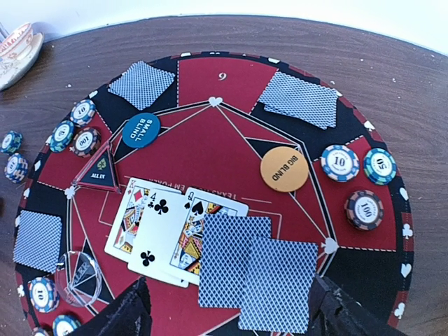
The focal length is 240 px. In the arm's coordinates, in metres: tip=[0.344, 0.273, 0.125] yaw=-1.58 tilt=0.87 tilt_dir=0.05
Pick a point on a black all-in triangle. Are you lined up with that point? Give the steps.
Black all-in triangle: at (99, 174)
Spot straight below the gripper: (241, 283)
Gap right in the image ≈ -0.154 m
Gap up in the image ≈ 0.109 m
Image right, in the arm's axes = (cos(yaw), sin(yaw)) = (cos(-1.58), sin(-1.58)) = (-0.009, -1.000)
Image up, in the arm's axes = (-sin(yaw), cos(yaw)) = (1.000, -0.009)
Move = gap right · image right + gap up · image up = -0.154 · (-0.009, -1.000) + 0.109 · (1.000, -0.009) = (0.110, 0.153) m
New position = tip + move = (0.344, 0.273) + (0.110, 0.153) = (0.454, 0.426) m
Length of the move = √(0.110² + 0.153²) = 0.188 m
Lined up (within 0.02 m)? 0.188 ≥ 0.02, so no
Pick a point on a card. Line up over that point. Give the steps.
Card: at (136, 199)
Spot straight below the gripper: (241, 283)
Gap right in the image ≈ -0.104 m
Gap up in the image ≈ 0.081 m
Image right, in the arm's axes = (cos(yaw), sin(yaw)) = (cos(-1.58), sin(-1.58)) = (-0.009, -1.000)
Image up, in the arm's axes = (-sin(yaw), cos(yaw)) = (1.000, -0.009)
Move = gap right · image right + gap up · image up = -0.104 · (-0.009, -1.000) + 0.081 · (1.000, -0.009) = (0.082, 0.103) m
New position = tip + move = (0.344, 0.273) + (0.082, 0.103) = (0.426, 0.376) m
Length of the move = √(0.082² + 0.103²) = 0.132 m
Lined up to begin with (within 0.02 m)? 0.132 ≥ 0.02, so no
